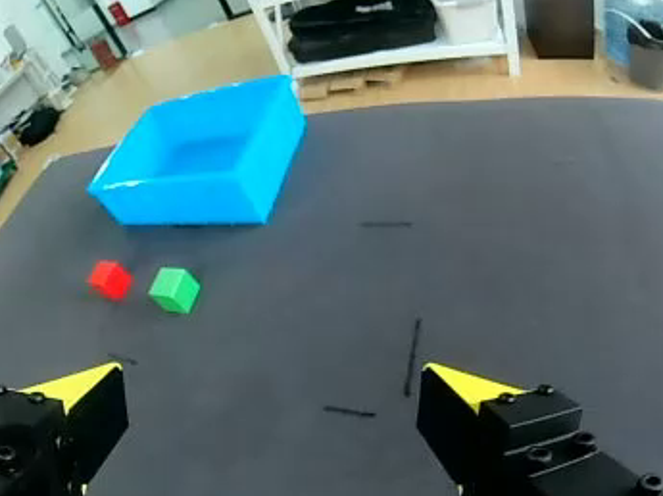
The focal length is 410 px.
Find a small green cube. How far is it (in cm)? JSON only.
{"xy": [173, 291], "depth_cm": 35.0}
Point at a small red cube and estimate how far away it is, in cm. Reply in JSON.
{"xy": [108, 281], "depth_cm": 40.1}
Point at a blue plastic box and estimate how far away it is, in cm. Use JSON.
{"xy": [202, 158], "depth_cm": 52.8}
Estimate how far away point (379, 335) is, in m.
0.283
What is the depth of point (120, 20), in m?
3.716
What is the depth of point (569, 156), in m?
0.311
